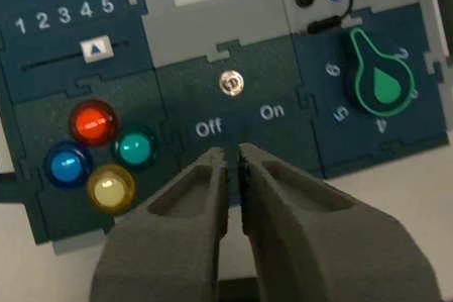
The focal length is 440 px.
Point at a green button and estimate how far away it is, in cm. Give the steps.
Position in the image: (133, 144)
Endpoints: (117, 148), (151, 148)
Size in the image = 151 - 117 = 34 px
True size ≈ 2.3 cm
Distance from the camera = focal length · true size / size in the image = 440 · 2.3 / 34 = 29.8 cm
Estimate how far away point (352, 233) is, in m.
0.077
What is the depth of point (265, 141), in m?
0.313
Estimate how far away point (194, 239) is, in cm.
7.6
